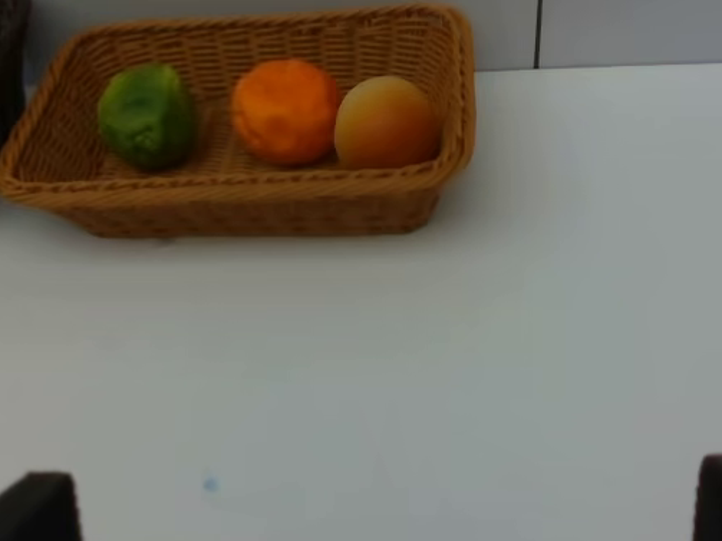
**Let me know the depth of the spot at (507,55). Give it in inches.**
Estimated at 26.2 in.

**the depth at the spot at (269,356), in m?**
I'd estimate 0.500 m.

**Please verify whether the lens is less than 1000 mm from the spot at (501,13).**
Yes

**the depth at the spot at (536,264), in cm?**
Estimated at 53.0 cm.

